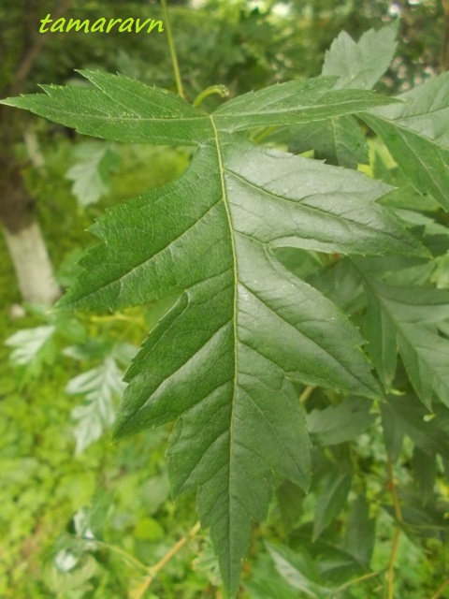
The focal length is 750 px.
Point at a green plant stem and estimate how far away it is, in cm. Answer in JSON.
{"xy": [397, 532], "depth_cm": 28.2}
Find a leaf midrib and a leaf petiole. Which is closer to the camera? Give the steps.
Leaf midrib: at (235, 340), depth ~ 20.4 cm
Leaf petiole: at (210, 92), depth ~ 25.5 cm
Comparison: 20.4 < 25.5
Answer: leaf midrib
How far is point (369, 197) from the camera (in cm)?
21.0
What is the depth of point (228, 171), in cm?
21.7
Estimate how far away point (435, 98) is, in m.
0.243
